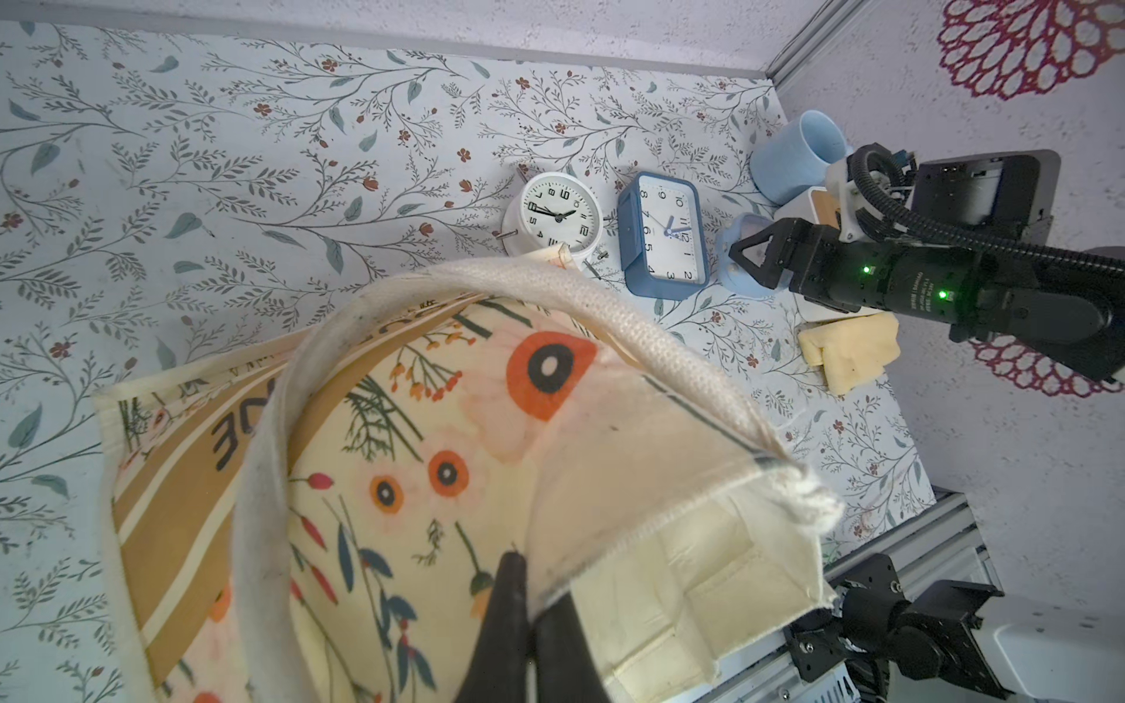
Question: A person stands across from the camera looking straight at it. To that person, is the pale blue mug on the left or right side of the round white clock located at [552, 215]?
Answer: left

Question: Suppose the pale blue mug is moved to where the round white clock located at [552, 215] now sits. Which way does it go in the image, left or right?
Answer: left

